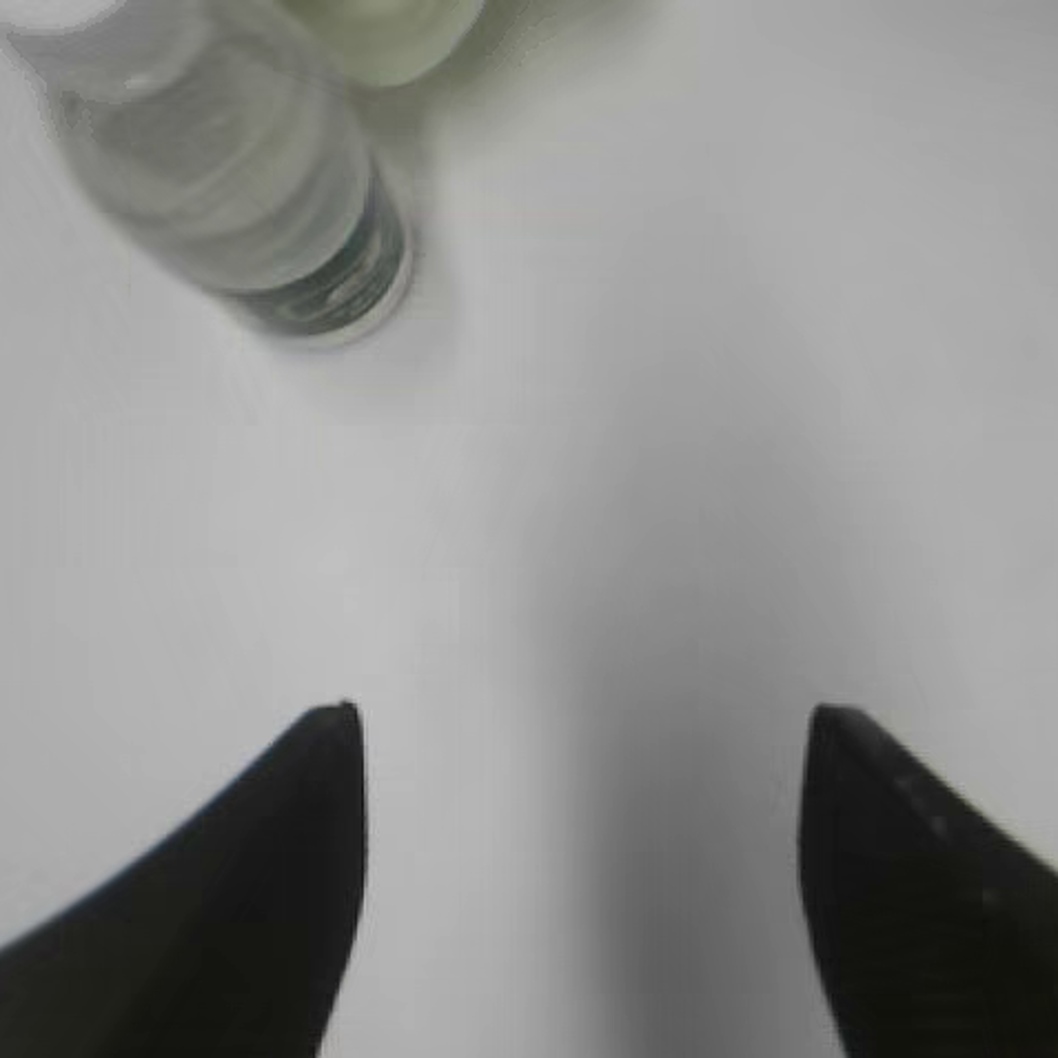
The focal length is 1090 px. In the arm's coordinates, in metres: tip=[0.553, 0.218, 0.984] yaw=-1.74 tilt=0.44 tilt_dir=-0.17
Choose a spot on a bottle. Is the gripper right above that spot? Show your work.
Bottle: pixel (198, 116)
Spot straight below the gripper: (567, 664)
Gap right in the image: about -0.076 m
Gap up in the image: about 0.116 m
Image right, in the arm's axes = (cos(yaw), sin(yaw)) = (cos(-1.74), sin(-1.74)) = (-0.168, -0.986)
Image up, in the arm's axes = (-sin(yaw), cos(yaw)) = (0.986, -0.168)
Move = gap right * image right + gap up * image up = -0.076 * (-0.168, -0.986) + 0.116 * (0.986, -0.168) = (0.127, 0.055) m
Goal = tip + move = (0.553, 0.218) + (0.127, 0.055) = (0.680, 0.273) m
Length of the move = sqrt(0.127^2 + 0.055^2) = 0.138 m
Lined up (within 0.02 m)? 0.138 >= 0.02, so no
